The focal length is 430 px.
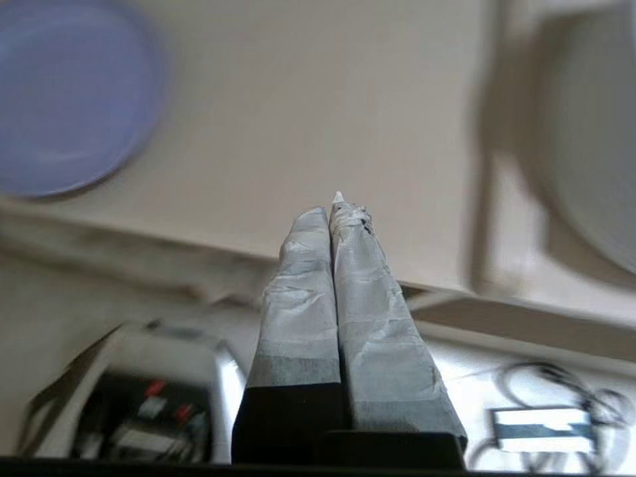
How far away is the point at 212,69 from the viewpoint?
343mm

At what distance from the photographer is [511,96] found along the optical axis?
32.7 cm

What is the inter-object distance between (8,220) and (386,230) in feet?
0.971

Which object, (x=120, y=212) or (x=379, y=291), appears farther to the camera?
(x=120, y=212)

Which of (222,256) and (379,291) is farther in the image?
(222,256)

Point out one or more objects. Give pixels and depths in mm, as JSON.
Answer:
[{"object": "plate", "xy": [48, 96], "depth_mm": 334}]

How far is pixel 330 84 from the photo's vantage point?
344 millimetres

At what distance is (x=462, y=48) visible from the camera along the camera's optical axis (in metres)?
0.354

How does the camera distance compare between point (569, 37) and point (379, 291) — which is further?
point (569, 37)

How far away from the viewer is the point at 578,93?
27.2cm

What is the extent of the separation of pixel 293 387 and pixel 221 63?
32.4cm

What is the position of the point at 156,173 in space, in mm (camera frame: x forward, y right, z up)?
(325, -128, 50)

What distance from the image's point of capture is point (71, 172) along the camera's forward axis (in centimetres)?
32.1

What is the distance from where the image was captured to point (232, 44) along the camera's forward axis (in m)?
0.348

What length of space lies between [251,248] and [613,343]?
307 millimetres

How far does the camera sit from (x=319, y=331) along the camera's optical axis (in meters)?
0.094

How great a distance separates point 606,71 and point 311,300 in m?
0.247

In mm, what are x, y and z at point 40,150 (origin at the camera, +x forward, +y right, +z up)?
(324, -223, 70)
